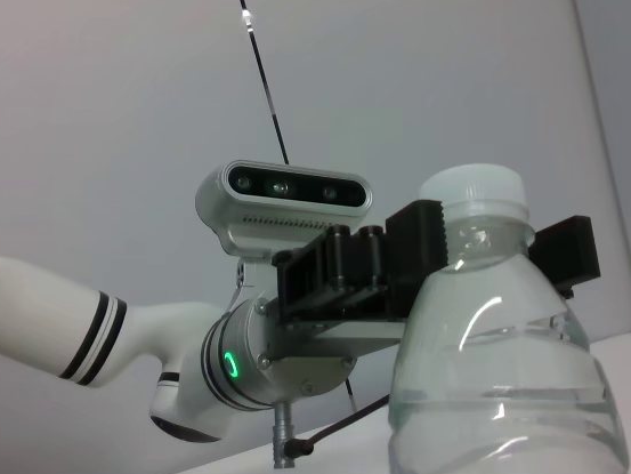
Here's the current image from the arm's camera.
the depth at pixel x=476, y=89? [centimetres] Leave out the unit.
76.0
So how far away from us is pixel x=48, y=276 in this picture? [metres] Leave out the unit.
0.444
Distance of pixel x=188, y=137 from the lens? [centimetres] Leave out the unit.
74.8
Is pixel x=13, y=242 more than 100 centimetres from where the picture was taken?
No.
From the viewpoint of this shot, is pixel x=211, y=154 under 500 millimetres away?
No.
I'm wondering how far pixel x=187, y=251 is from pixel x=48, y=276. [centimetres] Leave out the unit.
32.0
